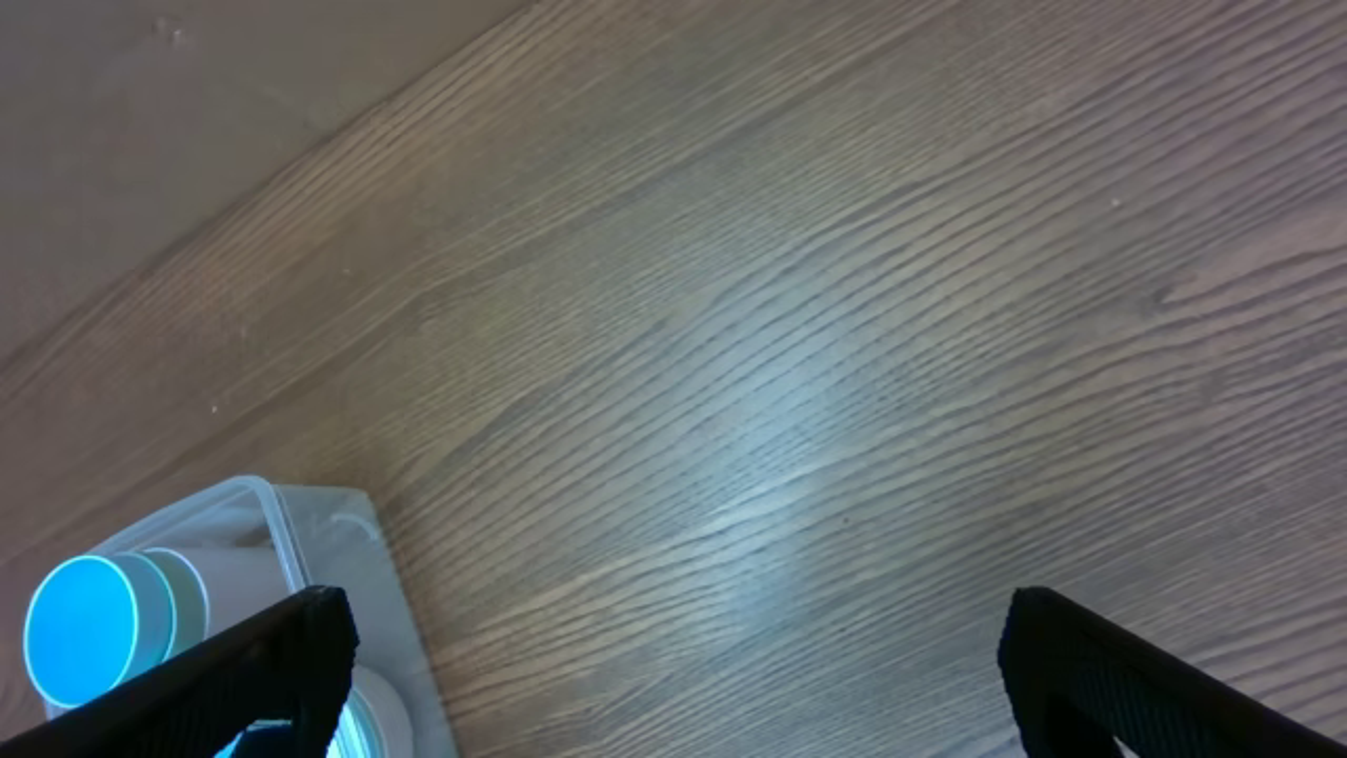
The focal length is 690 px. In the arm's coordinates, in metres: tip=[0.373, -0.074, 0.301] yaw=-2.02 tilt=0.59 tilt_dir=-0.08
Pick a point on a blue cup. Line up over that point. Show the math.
Blue cup: at (99, 624)
Spot straight below the gripper: (798, 498)
Offset right in the image ≈ -0.360 m
Offset up in the image ≈ -0.066 m
Image right, in the arm's axes = (cos(yaw), sin(yaw)) = (cos(-2.02), sin(-2.02)) = (-0.434, -0.901)
Image up, in the arm's axes = (-sin(yaw), cos(yaw)) = (0.901, -0.434)
Move = offset right × image right + offset up × image up = -0.360 × (-0.434, -0.901) + (-0.066) × (0.901, -0.434) = (0.097, 0.353) m
Target = tip + move = (0.373, -0.074) + (0.097, 0.353) = (0.470, 0.279) m
Distance to move = √(0.097² + 0.353²) = 0.366 m
Lined up to begin with (within 0.02 m)? 0.366 ≥ 0.02, so no
